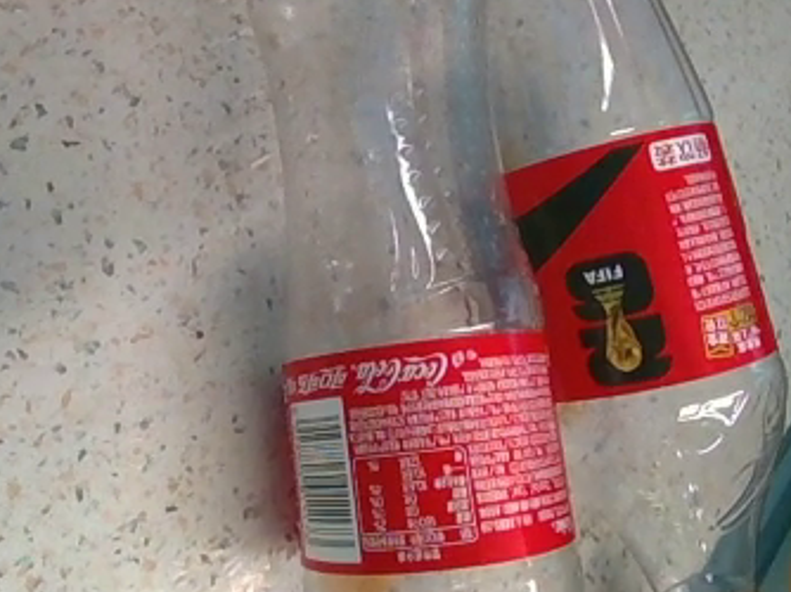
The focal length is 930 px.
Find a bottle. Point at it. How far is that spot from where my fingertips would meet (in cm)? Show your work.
Where the fingertips would meet: pixel (332, 552), depth ≈ 9.3 cm
Bottle: pixel (444, 576), depth ≈ 18.1 cm
Ahead = object depth − fingertip depth = 18.1 − 9.3 = 8.8 cm
Right of the fingertips ≈ 2.3 cm
Down from the fingertips ≈ 3.7 cm
Distance = √(ahead² + right² + down²) = √(8.8² + 2.3² + 3.7²) = 9.8 cm
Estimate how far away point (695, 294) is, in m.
0.23
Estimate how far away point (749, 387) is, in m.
0.23
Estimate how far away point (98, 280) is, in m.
0.21
